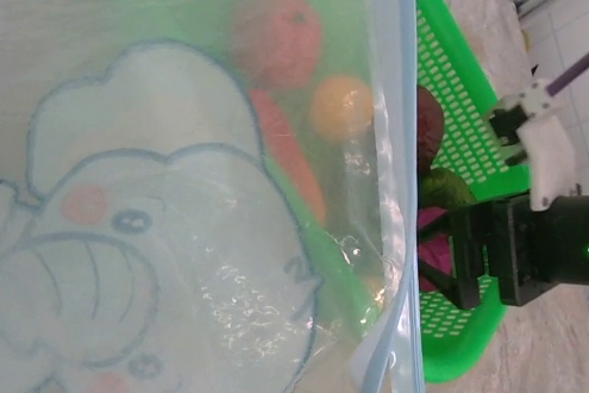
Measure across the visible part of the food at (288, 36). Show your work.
Actual size ≈ 6.8 cm
Edge pixels: (232, 36), (321, 36)
Size in pixels = 321 - 232 = 89 px
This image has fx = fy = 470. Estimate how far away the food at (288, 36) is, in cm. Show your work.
Depth = focal length · actual size / size in pixels = 470 · 6.8 / 89 = 35.9 cm
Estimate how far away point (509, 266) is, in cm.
27.7
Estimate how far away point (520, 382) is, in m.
0.53
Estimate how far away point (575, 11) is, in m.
0.74
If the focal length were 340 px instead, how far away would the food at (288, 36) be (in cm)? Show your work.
Depth = focal length · actual size / size in pixels = 340 · 6.8 / 89 = 26.0 cm
